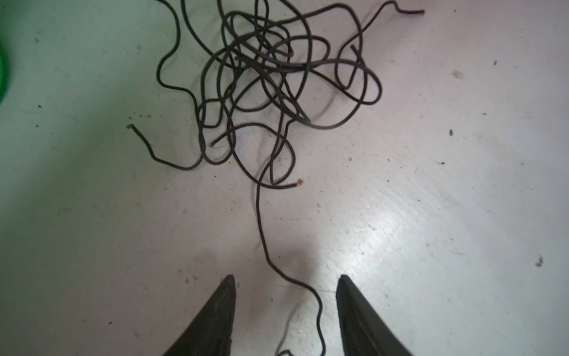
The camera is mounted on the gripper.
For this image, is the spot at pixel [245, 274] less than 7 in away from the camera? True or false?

true

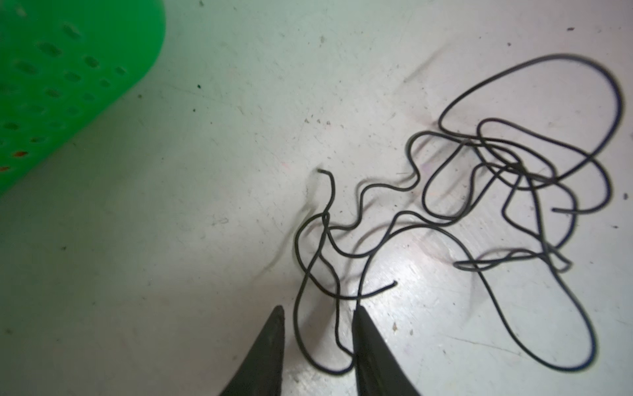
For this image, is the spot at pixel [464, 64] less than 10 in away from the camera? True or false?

true

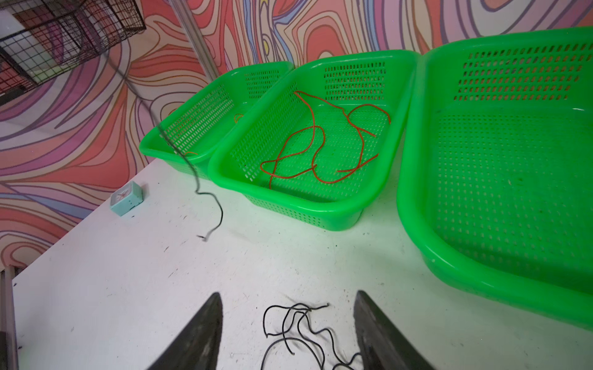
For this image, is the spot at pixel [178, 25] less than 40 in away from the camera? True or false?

true

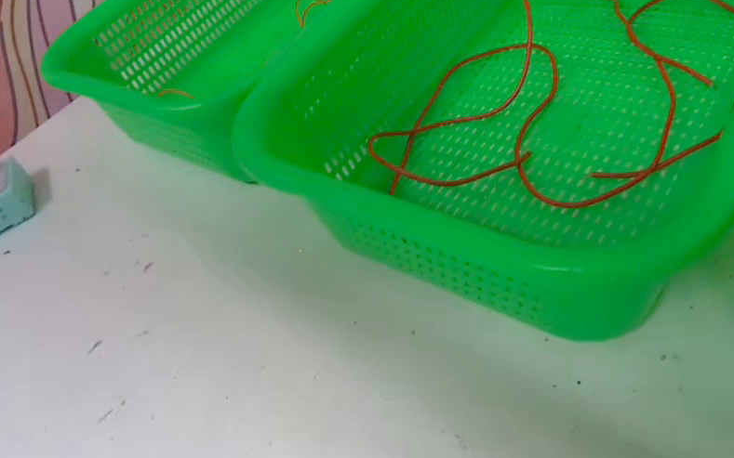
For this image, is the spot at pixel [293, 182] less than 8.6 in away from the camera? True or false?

false

